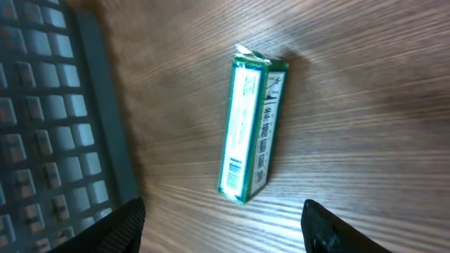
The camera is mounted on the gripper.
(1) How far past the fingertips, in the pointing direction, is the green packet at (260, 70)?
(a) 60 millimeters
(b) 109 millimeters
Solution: (a) 60 millimeters
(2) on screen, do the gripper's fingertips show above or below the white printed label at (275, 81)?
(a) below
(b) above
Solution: (a) below
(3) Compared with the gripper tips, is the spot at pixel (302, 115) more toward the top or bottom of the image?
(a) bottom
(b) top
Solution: (b) top
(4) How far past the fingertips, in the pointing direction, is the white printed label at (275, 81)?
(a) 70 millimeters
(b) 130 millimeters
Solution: (a) 70 millimeters
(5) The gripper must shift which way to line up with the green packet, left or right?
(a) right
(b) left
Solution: (a) right
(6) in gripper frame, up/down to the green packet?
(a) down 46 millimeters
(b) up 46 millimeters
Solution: (b) up 46 millimeters
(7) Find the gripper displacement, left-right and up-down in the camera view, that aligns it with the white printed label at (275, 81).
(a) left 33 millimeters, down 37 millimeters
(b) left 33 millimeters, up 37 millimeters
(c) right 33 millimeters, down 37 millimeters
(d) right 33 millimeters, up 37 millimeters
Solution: (d) right 33 millimeters, up 37 millimeters
